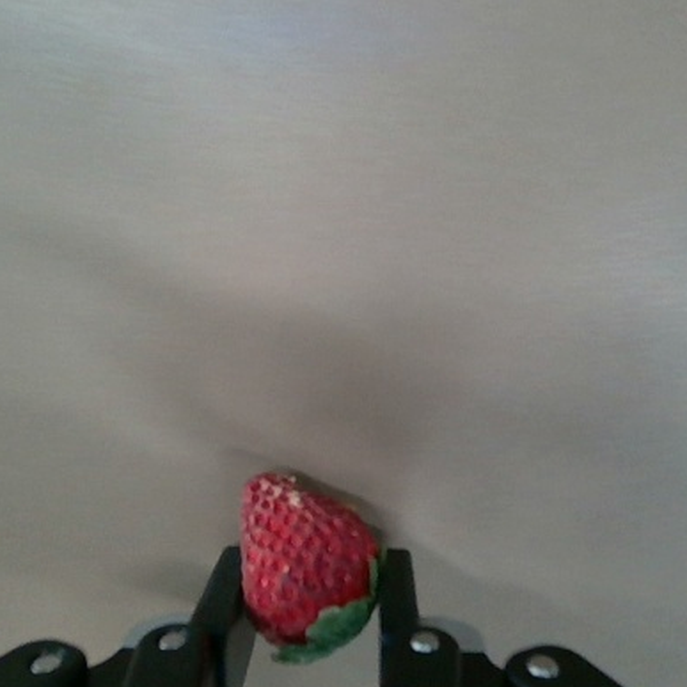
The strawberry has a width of 1.1 inches.
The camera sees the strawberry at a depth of 5.2 inches.
